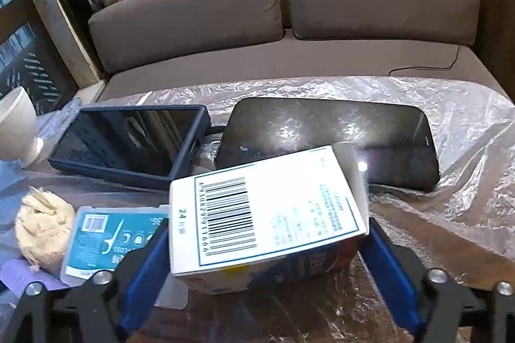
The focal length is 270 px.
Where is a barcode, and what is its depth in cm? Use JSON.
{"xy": [226, 230], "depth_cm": 9.9}
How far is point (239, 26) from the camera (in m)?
1.023
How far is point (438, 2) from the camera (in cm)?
85.9
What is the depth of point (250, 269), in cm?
9.4
